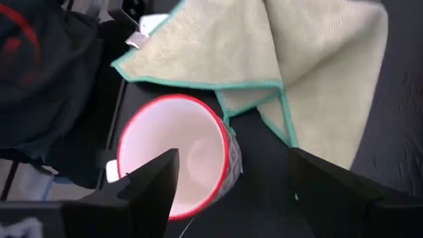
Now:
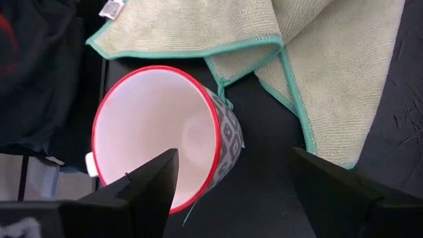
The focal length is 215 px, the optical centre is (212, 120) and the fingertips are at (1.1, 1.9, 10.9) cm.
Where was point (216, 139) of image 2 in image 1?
[225, 159]
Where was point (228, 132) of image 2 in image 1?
[233, 154]
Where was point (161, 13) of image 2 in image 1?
[182, 49]
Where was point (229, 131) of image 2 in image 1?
[233, 154]
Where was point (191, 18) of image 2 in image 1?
[207, 57]
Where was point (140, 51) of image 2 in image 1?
[159, 78]
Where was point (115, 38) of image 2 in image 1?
[138, 64]
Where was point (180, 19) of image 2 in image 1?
[197, 56]
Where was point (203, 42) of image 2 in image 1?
[215, 78]
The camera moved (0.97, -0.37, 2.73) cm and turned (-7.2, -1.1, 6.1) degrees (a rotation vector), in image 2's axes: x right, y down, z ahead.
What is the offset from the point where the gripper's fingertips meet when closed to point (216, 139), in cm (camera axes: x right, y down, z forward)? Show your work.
Match in image 1: (225, 159)
Lens distortion: small
With the camera's turn undone = (225, 159) rotated by (7.2, 1.1, -6.1) degrees = (232, 130)
Disparity in x = 232 - 216 = 16 px
Pixels from centre = 232 - 212 = 20 px
Depth = (focal length * move right - pixels from centre * move ahead) / disparity = (215 * 0.97 - 20 * 2.73) / 16 = (208.55 - 54.6) / 16 = 153.95 / 16 = 9.6 cm
Right of the camera = (x - centre x) * depth / focal length = (216 - 212) * 9.6 / 215 = 0.2 cm
Down from the camera = (y - centre y) * depth / focal length = (139 - 120) * 9.6 / 215 = 0.8 cm
Offset = (right, down, depth) - fingertips = (0.2, 0.8, 9.6) - (1.1, 1.9, 10.9) = (-0.9, -1.1, -1.3) cm
If I closed now, would that point be between the fingertips? maybe
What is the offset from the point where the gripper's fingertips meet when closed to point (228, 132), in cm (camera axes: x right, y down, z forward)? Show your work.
Match in image 1: (233, 154)
Lens distortion: small
With the camera's turn undone = (233, 154) rotated by (7.2, 1.1, -6.1) degrees = (239, 124)
Disparity in x = 239 - 228 = 11 px
Pixels from centre = 239 - 212 = 27 px
Depth = (focal length * move right - pixels from centre * move ahead) / disparity = (215 * 0.97 - 27 * 2.73) / 11 = (208.55 - 73.71) / 11 = 134.84 / 11 = 12.3 cm
Right of the camera = (x - centre x) * depth / focal length = (228 - 212) * 12.3 / 215 = 0.9 cm
Down from the camera = (y - centre y) * depth / focal length = (132 - 120) * 12.3 / 215 = 0.7 cm
Offset = (right, down, depth) - fingertips = (0.9, 0.7, 12.3) - (1.1, 1.9, 10.9) = (-0.2, -1.2, 1.4) cm
If I closed now, would that point be between the fingertips? no
